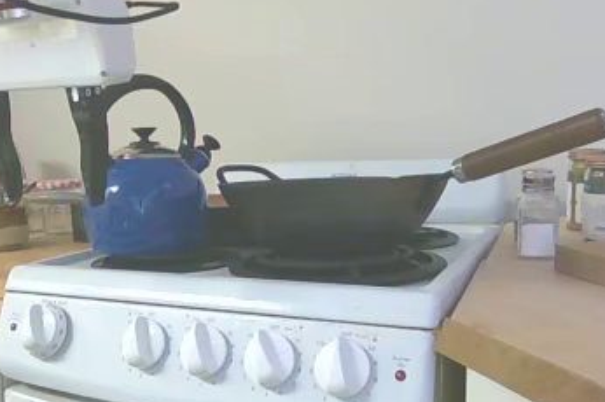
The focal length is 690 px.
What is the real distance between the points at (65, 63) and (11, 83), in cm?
6.6
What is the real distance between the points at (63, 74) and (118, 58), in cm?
5.2
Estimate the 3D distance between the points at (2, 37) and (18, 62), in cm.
2.7
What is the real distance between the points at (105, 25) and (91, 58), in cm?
2.8
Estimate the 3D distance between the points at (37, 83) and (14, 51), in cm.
3.3
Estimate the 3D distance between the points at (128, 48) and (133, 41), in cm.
1.0
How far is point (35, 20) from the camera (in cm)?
55.5
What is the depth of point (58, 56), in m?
0.548
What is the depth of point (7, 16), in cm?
56.6
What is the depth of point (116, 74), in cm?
53.4
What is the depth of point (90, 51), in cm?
53.0
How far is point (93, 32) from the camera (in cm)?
51.9
